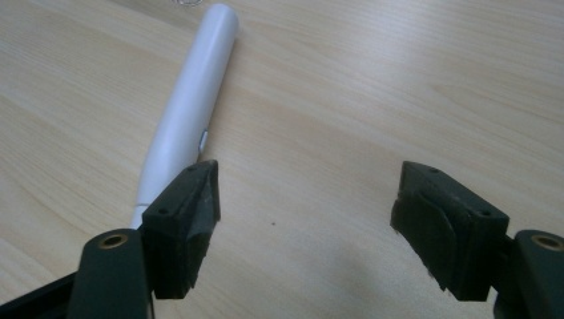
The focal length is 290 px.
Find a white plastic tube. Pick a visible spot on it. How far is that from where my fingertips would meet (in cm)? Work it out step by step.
Where the fingertips would meet: pixel (304, 176), depth: about 11.2 cm
White plastic tube: pixel (181, 136), depth: about 14.6 cm
Forward = object depth - fingertip depth = 14.6 - 11.2 = 3.4 cm
Right of the fingertips: about -5.9 cm
Down from the fingertips: about -1.8 cm
Total distance = sqrt(forward^2 + right^2 + down^2) = sqrt(3.4^2 + (-5.9)^2 + (-1.8)^2) = 7.0 cm
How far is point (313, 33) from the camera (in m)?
0.221
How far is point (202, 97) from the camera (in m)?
0.162
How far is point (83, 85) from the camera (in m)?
0.194
